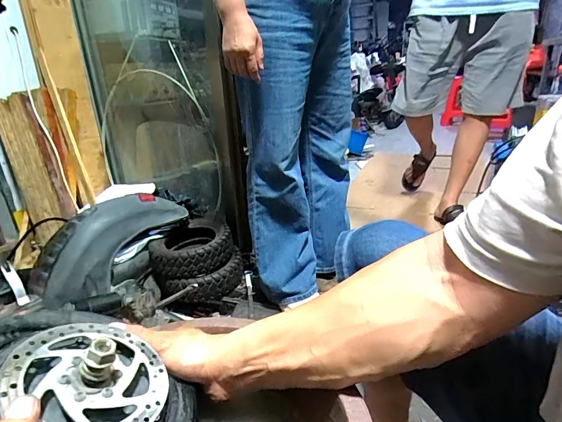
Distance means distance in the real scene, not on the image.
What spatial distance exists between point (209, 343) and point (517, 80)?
4.795 feet

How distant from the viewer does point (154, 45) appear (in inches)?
58.82

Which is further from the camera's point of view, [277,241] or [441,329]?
[277,241]

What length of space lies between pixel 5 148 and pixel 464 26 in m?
1.582

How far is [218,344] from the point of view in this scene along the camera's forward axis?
39.3cm

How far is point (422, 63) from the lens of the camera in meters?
1.374

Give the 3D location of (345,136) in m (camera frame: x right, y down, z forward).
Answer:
(0.188, -0.216, 1.050)

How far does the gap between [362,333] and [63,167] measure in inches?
47.04

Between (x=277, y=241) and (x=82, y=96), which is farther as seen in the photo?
(x=82, y=96)

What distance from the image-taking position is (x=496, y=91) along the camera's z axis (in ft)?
4.410

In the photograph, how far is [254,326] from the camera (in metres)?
0.390

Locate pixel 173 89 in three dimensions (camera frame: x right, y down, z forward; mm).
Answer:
(-476, -539, 1594)

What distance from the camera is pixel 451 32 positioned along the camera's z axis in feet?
4.380

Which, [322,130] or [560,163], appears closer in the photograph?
[560,163]

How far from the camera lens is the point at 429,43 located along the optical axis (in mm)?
1358

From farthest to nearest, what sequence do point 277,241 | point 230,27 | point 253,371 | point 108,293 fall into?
point 277,241
point 230,27
point 108,293
point 253,371

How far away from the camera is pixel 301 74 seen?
0.839m

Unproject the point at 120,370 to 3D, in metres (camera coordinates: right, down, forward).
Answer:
(-0.153, 0.151, 0.342)

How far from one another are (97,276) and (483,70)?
1467 millimetres

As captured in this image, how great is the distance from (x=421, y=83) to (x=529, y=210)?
1318 millimetres

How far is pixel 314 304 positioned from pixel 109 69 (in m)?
1.497

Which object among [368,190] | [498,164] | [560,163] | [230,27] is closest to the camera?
[560,163]

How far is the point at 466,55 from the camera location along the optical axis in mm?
1366
